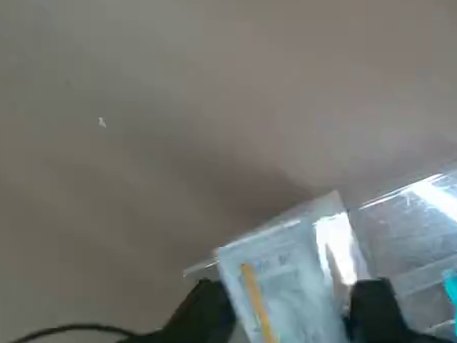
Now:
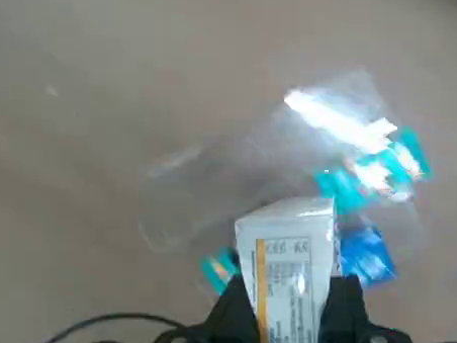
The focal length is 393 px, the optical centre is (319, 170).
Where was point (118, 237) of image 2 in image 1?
[159, 307]
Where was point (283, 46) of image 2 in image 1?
[388, 90]
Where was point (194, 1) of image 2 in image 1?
[283, 28]
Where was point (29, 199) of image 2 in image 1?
[57, 249]
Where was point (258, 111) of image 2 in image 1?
[349, 169]
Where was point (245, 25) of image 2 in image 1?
[342, 62]
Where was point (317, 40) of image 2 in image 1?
[431, 88]
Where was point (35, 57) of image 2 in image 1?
[87, 79]
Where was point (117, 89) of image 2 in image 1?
[179, 126]
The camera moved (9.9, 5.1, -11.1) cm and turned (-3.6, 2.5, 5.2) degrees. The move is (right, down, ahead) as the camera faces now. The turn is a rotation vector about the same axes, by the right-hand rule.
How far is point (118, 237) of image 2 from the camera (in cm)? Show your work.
Same point in image 1: (159, 307)
Lens distortion: small
Corrected for the turn = (159, 307) rotated by (3.6, -2.5, -5.2) degrees = (154, 297)
Parallax in y = 297 - 237 = 60 px
Pixels from centre = 297 - 170 = 127 px
Depth = (focal length * move down - pixels from centre * move ahead) / parallax = (393 * 5.1 - 127 * (-11.1)) / 60 = (2004.3 - (-1409.7)) / 60 = 3414 / 60 = 56.9 cm
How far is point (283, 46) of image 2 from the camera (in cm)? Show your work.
Same point in image 1: (388, 90)
Lens distortion: small
Corrected for the turn = (388, 90) rotated by (3.6, -2.5, -5.2) degrees = (363, 59)
Parallax in x = 363 - 283 = 80 px
Pixels from centre = 363 - 319 = 44 px
Depth = (focal length * move right - pixels from centre * move ahead) / parallax = (393 * 9.9 - 44 * (-11.1)) / 80 = (3890.7 - (-488.4)) / 80 = 4379.1 / 80 = 54.7 cm
